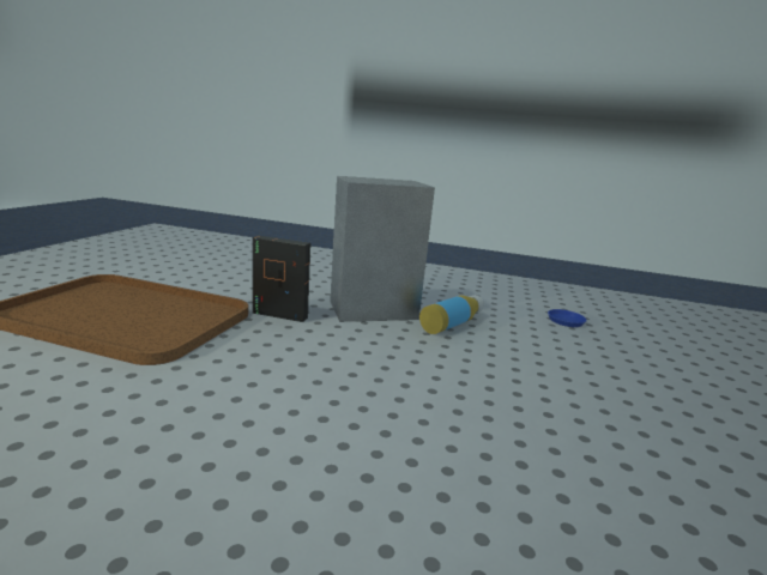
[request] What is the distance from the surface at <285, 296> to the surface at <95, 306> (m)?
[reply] 0.276
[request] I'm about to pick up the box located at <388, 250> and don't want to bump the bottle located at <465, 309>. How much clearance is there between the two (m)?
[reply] 0.021
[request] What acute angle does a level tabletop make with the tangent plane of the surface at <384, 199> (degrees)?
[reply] 90
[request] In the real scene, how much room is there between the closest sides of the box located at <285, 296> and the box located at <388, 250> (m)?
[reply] 0.046
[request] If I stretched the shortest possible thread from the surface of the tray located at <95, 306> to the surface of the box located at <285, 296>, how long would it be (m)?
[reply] 0.006
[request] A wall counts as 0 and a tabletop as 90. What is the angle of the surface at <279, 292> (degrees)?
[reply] 0
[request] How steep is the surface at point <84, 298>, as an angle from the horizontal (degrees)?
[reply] 0
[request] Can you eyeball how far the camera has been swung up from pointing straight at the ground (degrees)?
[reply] 72
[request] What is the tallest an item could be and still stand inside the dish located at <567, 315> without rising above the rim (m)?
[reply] 0.007
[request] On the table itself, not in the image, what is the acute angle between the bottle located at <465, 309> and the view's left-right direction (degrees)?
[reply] 47
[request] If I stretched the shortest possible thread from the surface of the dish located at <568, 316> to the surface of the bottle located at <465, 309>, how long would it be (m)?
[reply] 0.121
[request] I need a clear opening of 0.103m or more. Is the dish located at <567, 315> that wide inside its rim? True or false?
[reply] False
